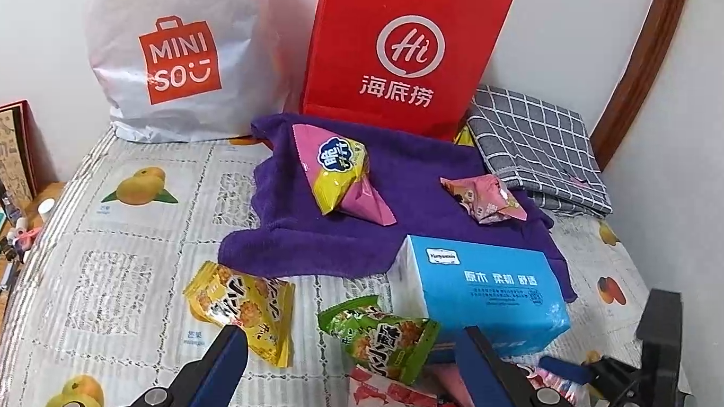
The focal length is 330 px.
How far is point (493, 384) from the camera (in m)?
0.080
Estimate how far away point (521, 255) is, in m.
0.274
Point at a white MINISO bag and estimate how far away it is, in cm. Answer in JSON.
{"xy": [182, 40], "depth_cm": 26.1}
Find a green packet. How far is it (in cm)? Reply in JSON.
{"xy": [394, 345], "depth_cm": 20.7}
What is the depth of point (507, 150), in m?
0.423
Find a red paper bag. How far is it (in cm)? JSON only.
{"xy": [405, 30], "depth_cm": 31.9}
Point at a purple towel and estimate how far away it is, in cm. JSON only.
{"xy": [297, 240], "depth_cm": 25.7}
